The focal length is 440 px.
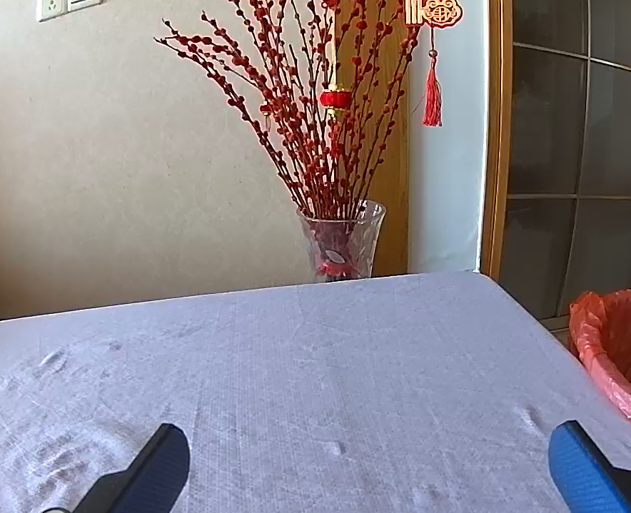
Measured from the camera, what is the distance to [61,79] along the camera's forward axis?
0.829m

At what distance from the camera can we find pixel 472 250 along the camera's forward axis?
107.7 cm

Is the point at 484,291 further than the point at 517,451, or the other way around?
the point at 484,291

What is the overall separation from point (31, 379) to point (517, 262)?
1478 mm

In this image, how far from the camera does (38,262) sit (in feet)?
3.185

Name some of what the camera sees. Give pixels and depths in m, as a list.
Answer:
- table (244, 384): 0.339 m

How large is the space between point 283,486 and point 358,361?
14.4 cm

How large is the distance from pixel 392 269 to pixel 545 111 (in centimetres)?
79.0

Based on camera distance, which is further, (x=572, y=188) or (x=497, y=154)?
(x=572, y=188)

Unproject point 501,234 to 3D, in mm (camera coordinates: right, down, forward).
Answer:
(470, -64, 1048)

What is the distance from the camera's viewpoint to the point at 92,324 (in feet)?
1.491

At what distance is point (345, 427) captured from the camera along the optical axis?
284 millimetres

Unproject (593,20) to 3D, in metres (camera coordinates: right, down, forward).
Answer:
(0.909, -0.859, 1.129)

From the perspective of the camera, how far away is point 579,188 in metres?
1.357

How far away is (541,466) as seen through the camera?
0.225m

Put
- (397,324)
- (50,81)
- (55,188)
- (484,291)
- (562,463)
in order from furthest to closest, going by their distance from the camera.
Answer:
(55,188) > (50,81) > (484,291) > (397,324) > (562,463)

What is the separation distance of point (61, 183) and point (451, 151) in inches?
36.46

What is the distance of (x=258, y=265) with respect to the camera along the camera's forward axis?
1.041 metres
